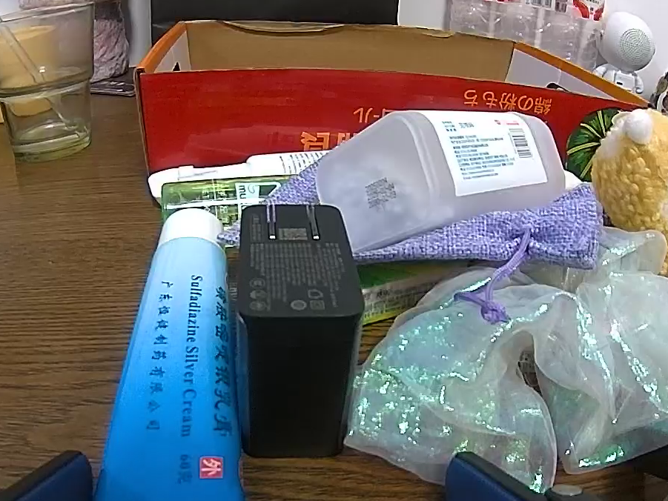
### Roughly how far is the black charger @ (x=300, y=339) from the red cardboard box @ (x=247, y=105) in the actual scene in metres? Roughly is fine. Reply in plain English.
0.19 meters

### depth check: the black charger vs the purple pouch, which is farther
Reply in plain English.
The farther one is the purple pouch.

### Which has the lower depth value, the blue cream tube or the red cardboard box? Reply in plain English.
Closer: the blue cream tube

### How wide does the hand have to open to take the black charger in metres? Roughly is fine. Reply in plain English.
Somewhere near 0.03 meters.

